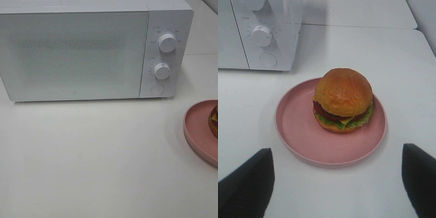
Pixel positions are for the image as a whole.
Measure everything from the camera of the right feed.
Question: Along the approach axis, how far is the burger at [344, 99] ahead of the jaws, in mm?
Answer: 244mm.

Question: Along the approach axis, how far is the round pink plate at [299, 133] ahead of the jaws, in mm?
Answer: 271mm.

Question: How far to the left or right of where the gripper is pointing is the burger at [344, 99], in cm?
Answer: Right 1.9cm.

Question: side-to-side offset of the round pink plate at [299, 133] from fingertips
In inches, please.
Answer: Left 2.4in.

